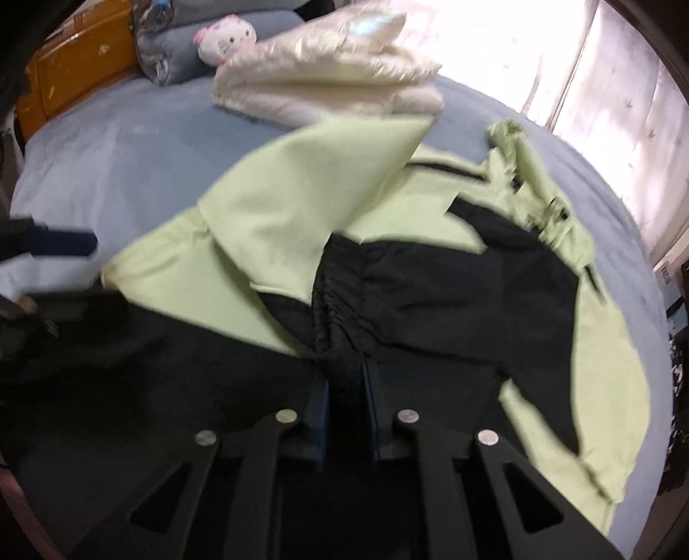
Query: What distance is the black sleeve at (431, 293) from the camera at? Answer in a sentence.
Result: The depth is 180 millimetres.
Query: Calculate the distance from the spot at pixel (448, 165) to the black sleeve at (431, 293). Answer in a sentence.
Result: That's roughly 200 millimetres.
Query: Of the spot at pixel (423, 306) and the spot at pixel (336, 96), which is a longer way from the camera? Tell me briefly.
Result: Looks like the spot at pixel (336, 96).
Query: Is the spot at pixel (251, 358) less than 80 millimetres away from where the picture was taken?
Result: No
